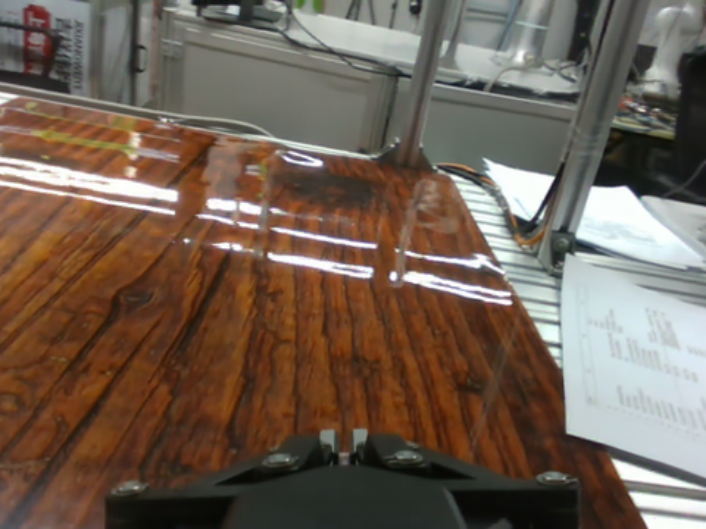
1. Please tell me the depth of point 664,102 as seen from the camera. In centimetres, please. Answer in a sentence.
Point 664,102 has a depth from the camera of 314.3 centimeters.
2. Could you estimate how far point 636,470 is from the camera in centimetres? Answer in a sentence.
The z-distance from the camera to point 636,470 is 41.1 centimeters.
3. Which is nearer in depth, point 693,108 or point 9,481? Answer in a sentence.
In the depth comparison of point 693,108 and point 9,481, the closer one is point 9,481.
4. Of point 415,221 and point 631,415, which one is farther from the camera? Answer in a sentence.
Of point 631,415 and point 415,221, the one with the larger depth is point 415,221.
5. I need to know: is point 77,470 over 20 centimeters from the camera? Reply YES or NO.
YES.
